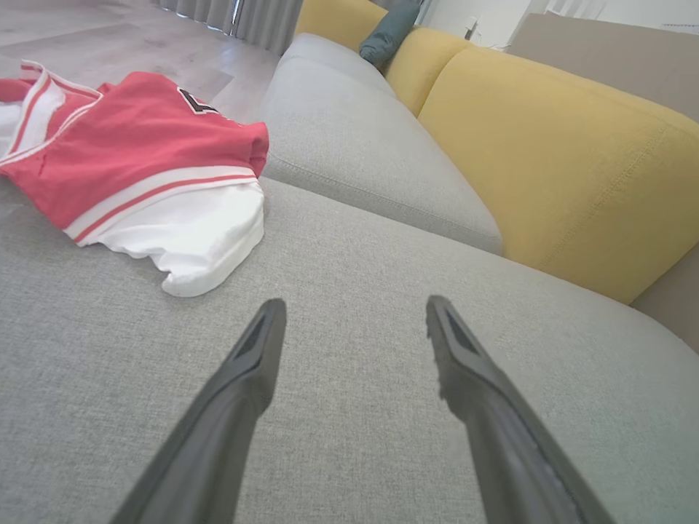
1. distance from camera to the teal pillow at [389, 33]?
2.188 meters
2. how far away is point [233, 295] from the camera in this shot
0.255 meters
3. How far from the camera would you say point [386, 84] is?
1.832 meters
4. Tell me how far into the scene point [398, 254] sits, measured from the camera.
0.396 meters
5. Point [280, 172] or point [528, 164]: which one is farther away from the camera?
point [528, 164]
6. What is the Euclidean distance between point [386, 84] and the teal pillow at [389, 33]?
0.609 meters
